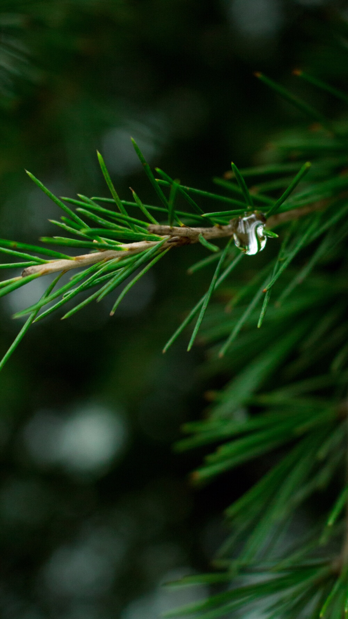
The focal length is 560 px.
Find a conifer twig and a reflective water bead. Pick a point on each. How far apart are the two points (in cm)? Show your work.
Conifer twig: pixel (170, 232), depth: about 7.6 cm
Reflective water bead: pixel (249, 233), depth: about 8.0 cm
Gap in the image plane: about 1.1 cm
Depth gap = 8.0 - 7.6 = 0.4 cm
Straight-line distance = sqrt(gap in the image plane^2 + depth gap^2) = sqrt(1.1^2 + 0.4^2) = 1.2 cm
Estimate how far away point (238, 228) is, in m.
0.082
